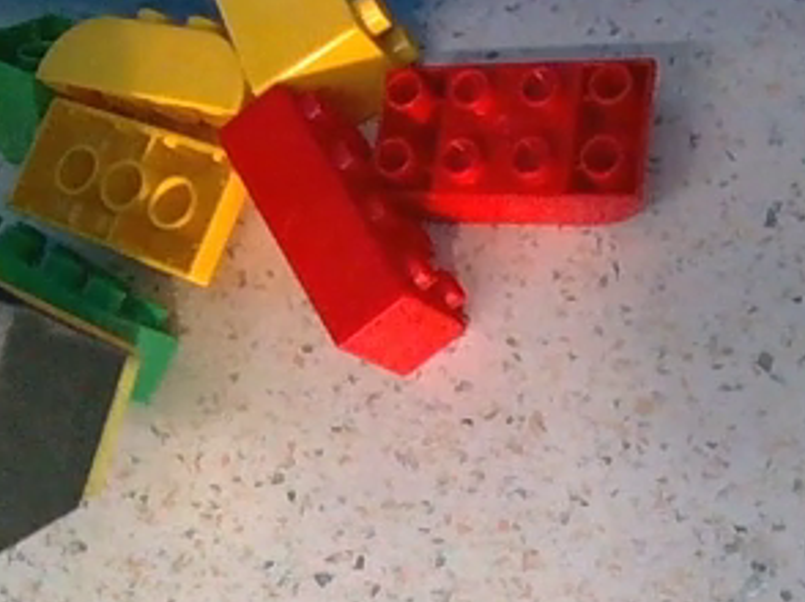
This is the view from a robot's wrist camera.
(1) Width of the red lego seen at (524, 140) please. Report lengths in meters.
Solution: 0.035m
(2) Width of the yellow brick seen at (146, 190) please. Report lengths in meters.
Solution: 0.031m
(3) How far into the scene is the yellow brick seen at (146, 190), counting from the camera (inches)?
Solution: 10.1in
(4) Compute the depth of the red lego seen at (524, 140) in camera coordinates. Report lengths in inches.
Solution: 8.9in
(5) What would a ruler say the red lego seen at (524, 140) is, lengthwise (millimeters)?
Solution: 60mm
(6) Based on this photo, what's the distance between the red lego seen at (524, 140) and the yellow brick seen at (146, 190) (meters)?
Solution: 0.097m
